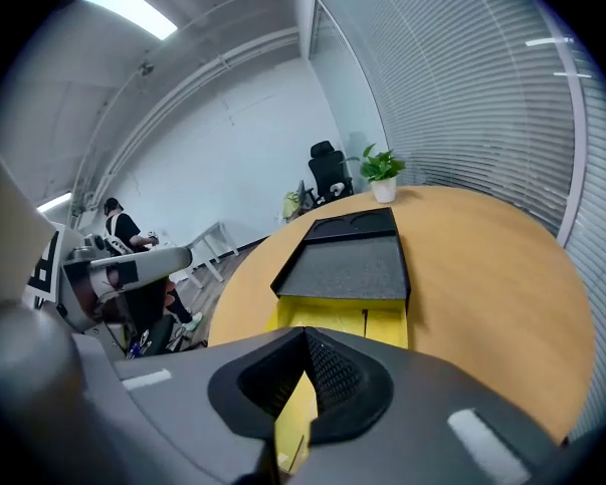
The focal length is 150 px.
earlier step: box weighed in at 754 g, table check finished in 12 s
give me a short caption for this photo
robot gripper at a black and yellow box on a table
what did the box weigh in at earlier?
the box weighed in at 754 g.
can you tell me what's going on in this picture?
a wide-angle gripper camera looks over a round-edged wooden table with a black and yellow box and a potted plant on it, while a person stands off to the left in a white-walled room.
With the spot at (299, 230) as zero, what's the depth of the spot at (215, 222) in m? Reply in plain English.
That's about 1.87m.
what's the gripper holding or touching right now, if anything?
it looks like it's at the near edge of a yellow piece, but i can't tell for sure if it's gripping it.
